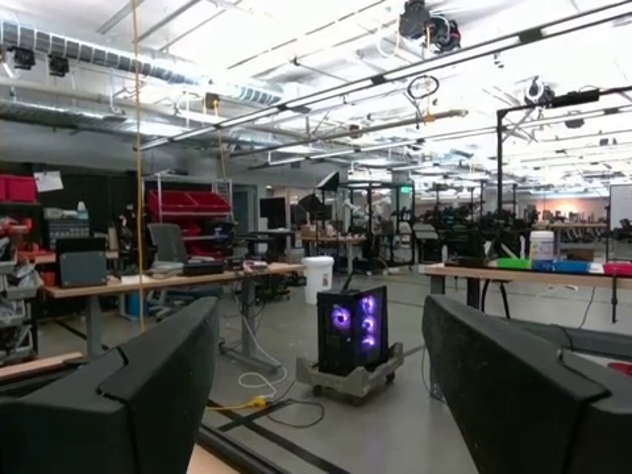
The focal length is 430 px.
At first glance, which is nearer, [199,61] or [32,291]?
[32,291]

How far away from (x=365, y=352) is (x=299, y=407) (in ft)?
1.50

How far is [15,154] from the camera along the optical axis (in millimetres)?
3767

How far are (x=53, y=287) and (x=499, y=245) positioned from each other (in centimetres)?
199.9

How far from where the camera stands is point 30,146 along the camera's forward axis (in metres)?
3.85

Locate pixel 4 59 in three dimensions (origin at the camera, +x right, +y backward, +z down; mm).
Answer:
(-2445, -3114, -1395)

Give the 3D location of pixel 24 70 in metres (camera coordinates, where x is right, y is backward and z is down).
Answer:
(-2.336, -3.193, -1.338)

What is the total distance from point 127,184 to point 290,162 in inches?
68.26

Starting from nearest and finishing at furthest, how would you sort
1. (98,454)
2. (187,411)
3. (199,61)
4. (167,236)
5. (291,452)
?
1. (98,454)
2. (187,411)
3. (291,452)
4. (167,236)
5. (199,61)

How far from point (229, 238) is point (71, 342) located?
1.40 m

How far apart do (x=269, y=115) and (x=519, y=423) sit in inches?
183.21

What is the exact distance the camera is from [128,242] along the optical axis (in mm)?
3477

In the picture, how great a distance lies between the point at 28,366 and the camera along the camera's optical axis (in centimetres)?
63.8

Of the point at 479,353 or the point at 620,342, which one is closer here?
the point at 479,353

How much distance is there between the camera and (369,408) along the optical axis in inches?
84.63

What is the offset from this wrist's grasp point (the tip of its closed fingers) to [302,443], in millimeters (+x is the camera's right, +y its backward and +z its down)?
(-63, -1711, 865)

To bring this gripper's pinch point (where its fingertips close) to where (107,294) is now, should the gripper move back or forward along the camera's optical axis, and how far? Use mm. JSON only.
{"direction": "forward", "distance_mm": 1774}

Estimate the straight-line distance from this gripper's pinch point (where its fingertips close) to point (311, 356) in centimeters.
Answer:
287.8

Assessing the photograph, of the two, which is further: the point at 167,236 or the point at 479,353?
the point at 167,236

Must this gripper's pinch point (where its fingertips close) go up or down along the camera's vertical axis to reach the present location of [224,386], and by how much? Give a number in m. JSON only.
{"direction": "down", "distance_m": 0.835}

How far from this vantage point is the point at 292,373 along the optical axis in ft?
8.56

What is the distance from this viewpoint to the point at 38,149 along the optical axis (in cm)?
388.2

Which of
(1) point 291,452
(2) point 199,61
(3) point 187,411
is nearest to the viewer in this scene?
(3) point 187,411

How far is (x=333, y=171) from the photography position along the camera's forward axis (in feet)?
15.99

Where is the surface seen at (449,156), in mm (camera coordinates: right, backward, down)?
(1401, -4660, -859)

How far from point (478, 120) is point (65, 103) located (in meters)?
4.05

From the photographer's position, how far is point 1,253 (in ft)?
5.72
